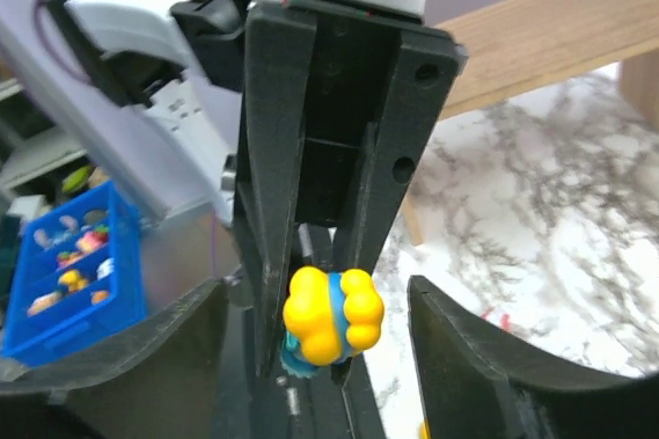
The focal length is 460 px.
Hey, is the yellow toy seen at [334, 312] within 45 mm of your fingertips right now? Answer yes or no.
yes
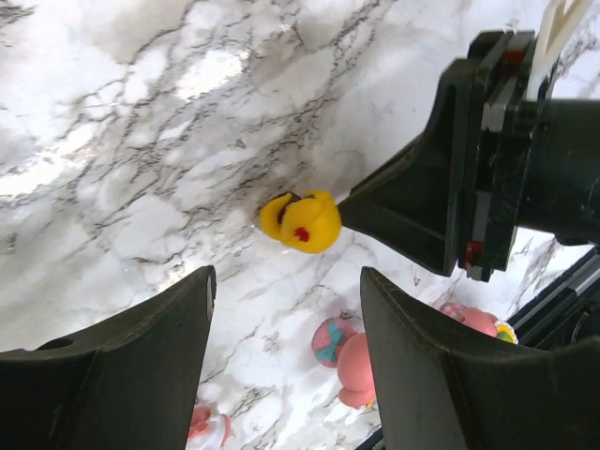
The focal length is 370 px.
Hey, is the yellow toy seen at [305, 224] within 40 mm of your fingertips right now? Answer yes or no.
no
